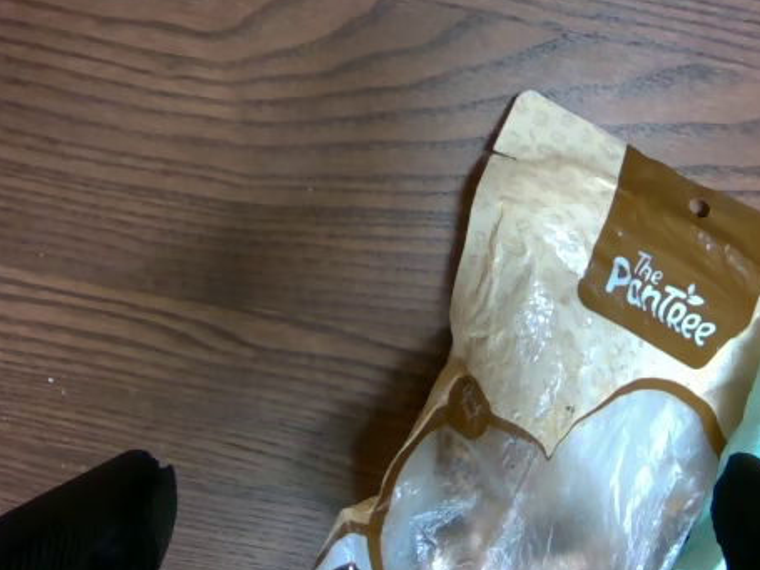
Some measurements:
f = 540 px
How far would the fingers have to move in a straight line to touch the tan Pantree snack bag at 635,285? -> ~11.9 centimeters
